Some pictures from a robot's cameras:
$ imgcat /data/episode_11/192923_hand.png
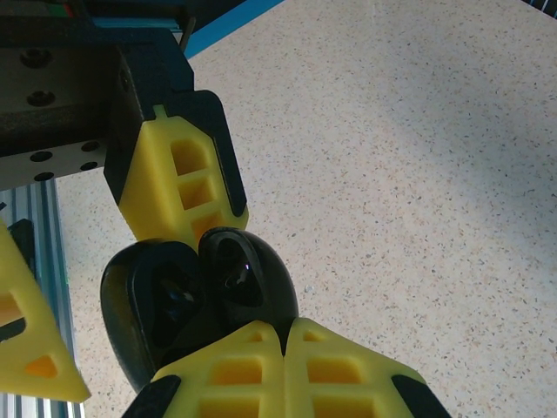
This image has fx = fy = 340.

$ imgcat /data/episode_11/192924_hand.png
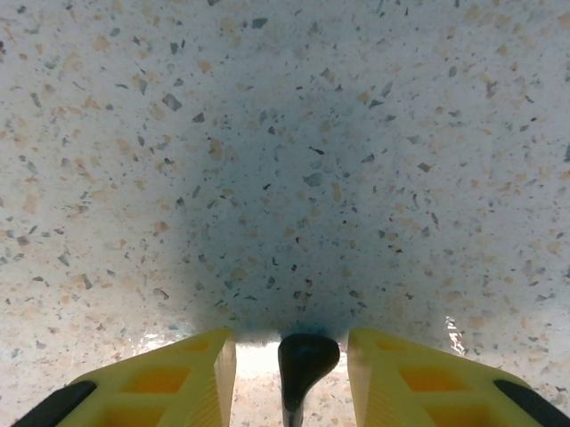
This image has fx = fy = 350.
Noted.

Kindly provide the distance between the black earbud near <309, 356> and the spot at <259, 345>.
around 0.017 m
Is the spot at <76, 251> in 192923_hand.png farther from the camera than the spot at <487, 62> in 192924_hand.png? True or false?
true
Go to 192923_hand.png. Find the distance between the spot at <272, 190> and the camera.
around 0.421 m
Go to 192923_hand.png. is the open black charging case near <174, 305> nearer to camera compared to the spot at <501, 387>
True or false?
true
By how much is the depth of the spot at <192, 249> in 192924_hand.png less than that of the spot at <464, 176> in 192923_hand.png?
0.264 m
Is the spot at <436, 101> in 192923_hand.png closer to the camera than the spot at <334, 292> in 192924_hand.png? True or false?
false
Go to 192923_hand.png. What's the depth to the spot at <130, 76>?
around 0.092 m
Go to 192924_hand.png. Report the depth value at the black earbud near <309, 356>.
around 0.090 m
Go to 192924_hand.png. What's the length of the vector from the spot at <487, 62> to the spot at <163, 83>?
around 0.077 m
